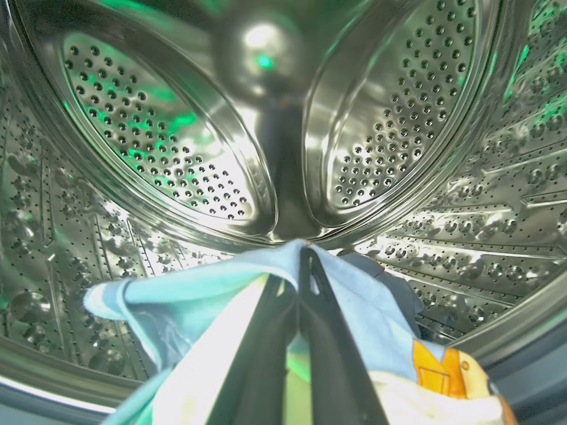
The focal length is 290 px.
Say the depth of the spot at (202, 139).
39.0 cm
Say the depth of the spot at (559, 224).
21.2 cm
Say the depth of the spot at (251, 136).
38.6 cm
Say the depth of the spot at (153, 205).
42.2 cm
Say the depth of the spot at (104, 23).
30.5 cm
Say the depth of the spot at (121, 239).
35.8 cm
